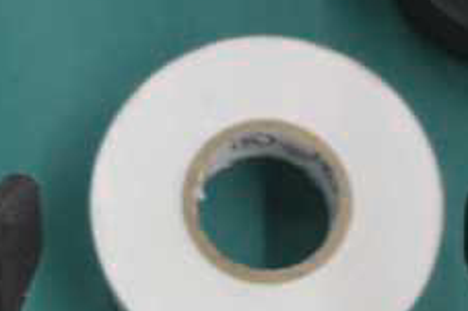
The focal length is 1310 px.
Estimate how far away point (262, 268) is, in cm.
29.3
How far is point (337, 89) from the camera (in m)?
0.287
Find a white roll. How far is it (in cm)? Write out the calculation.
Position in the image: (246, 97)
Endpoints: (91, 212), (442, 212)
Apparent size = 442 - 91 = 351 px
True size ≈ 7.4 cm
Depth = focal length * true size / apparent size = 1310 * 7.4 / 351 = 27.6 cm
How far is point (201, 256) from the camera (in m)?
0.274
